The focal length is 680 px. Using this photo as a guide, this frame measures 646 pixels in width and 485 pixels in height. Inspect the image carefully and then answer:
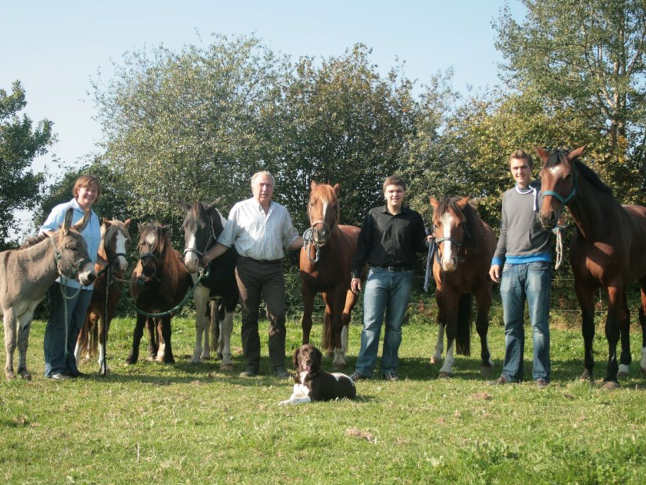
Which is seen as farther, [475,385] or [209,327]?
[209,327]

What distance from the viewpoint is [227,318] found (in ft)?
31.1

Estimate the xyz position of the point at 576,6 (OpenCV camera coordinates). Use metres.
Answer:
(8.22, -7.66, 22.23)

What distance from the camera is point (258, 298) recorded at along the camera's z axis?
8373mm

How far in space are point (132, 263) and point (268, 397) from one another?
47.2 feet

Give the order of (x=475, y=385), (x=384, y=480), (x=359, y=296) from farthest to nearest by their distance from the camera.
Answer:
(x=359, y=296)
(x=475, y=385)
(x=384, y=480)

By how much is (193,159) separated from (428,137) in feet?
25.8

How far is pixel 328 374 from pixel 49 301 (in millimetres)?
3518

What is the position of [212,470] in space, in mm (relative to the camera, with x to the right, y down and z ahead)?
(-676, 1386, 4142)

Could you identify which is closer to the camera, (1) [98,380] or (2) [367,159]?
(1) [98,380]

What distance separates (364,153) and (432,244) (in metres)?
17.4

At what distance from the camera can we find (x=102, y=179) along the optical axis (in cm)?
2569

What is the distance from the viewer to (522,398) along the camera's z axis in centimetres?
639

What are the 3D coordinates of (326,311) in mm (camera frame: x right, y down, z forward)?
(56, 1023, 10061)

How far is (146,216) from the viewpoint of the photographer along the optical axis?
24.3 metres

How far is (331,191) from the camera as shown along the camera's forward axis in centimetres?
833

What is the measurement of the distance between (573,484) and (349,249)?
19.8 ft

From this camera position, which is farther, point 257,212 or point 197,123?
point 197,123

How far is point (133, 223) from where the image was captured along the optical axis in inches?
988

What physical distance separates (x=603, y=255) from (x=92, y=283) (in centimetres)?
551

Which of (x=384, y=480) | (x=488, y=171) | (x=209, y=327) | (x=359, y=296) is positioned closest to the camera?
(x=384, y=480)

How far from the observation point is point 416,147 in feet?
76.7

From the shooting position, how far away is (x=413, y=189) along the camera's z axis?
22.6 m
